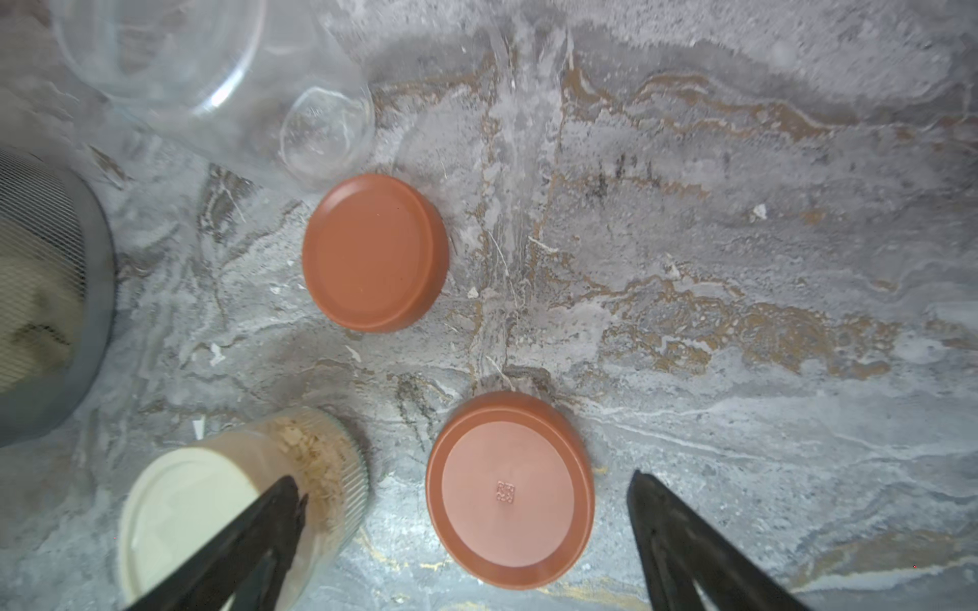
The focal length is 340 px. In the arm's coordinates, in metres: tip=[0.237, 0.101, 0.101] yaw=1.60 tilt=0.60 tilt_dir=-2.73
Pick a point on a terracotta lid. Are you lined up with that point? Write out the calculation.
Terracotta lid: at (507, 482)
Going straight down, the gripper lands at: (509, 426)
Offset right in the image: about -0.002 m
Offset up in the image: about -0.025 m
Image right, in the arm's axes = (cos(yaw), sin(yaw)) = (cos(1.60), sin(1.60)) = (-0.029, 1.000)
Image up, in the arm's axes = (-sin(yaw), cos(yaw)) = (-1.000, -0.029)
Move = offset right * image right + offset up * image up = -0.002 * (-0.029, 1.000) + (-0.025) * (-1.000, -0.029) = (0.025, -0.001) m
New position = tip + move = (0.237, 0.101) + (0.025, -0.001) = (0.262, 0.100) m
Distance to move = sqrt(0.025^2 + (-0.001)^2) = 0.025 m
Lined up (within 0.02 m)? 0.025 >= 0.02, so no
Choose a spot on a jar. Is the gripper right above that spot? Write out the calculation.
Jar: at (236, 77)
Going straight down, the gripper lands at: (509, 426)
Offset right in the image: about -0.091 m
Offset up in the image: about 0.131 m
Image right, in the arm's axes = (cos(yaw), sin(yaw)) = (cos(1.60), sin(1.60)) = (-0.029, 1.000)
Image up, in the arm's axes = (-sin(yaw), cos(yaw)) = (-1.000, -0.029)
Move = offset right * image right + offset up * image up = -0.091 * (-0.029, 1.000) + 0.131 * (-1.000, -0.029) = (-0.128, -0.095) m
New position = tip + move = (0.237, 0.101) + (-0.128, -0.095) = (0.109, 0.006) m
Distance to move = sqrt((-0.128)^2 + (-0.095)^2) = 0.159 m
Lined up (within 0.02 m)? 0.159 >= 0.02, so no
